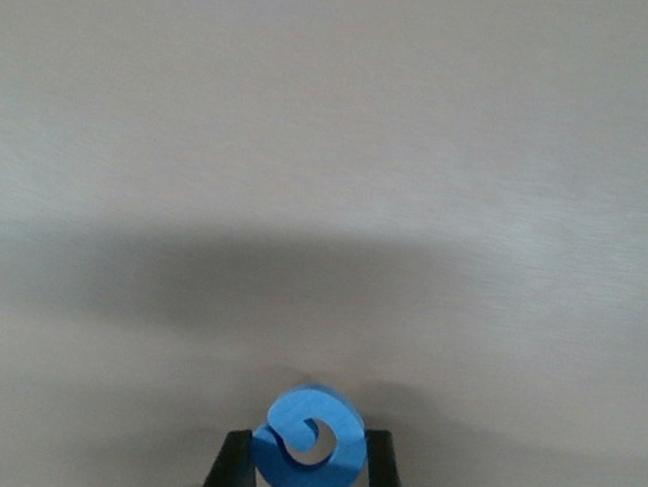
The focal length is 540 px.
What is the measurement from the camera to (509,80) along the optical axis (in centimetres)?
17.5

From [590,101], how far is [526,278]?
0.061m

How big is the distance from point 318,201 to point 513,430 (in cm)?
9.9

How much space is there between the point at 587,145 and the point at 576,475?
107 millimetres

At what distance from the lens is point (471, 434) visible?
0.569 feet

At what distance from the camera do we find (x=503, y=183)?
17.5 cm

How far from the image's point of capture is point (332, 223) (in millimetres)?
181

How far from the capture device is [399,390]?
0.579 feet

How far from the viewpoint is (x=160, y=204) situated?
0.616 ft

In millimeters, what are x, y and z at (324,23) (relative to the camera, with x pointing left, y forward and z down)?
(0, 183, -74)

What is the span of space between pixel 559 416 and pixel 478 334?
3.7 cm

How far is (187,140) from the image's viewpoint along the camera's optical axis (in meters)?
0.187

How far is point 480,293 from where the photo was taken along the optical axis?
175mm

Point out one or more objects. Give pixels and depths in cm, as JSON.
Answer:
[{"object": "curled blue letter", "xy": [308, 444], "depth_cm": 15.1}]

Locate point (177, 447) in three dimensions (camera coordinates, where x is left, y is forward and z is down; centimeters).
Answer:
(5.0, 18.5, 7.0)
